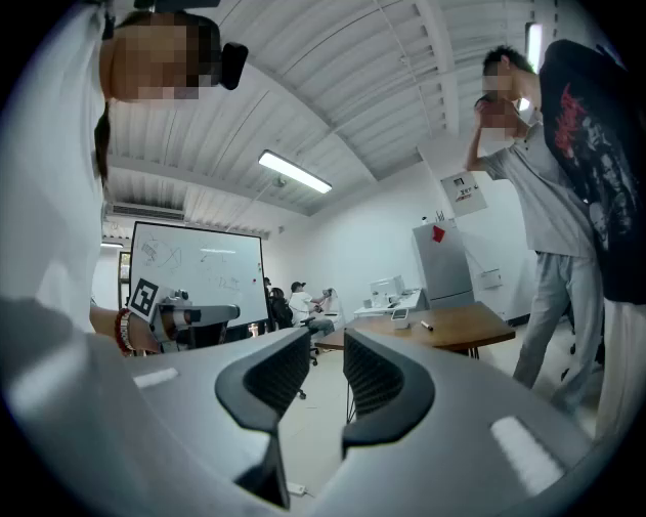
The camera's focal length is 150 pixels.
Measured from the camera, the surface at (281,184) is 2.04 m away.
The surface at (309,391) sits 1.41 m from the camera.
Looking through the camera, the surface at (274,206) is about 2.89 m away.
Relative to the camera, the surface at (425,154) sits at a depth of 1.90 m.
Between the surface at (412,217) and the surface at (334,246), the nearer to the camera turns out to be the surface at (412,217).
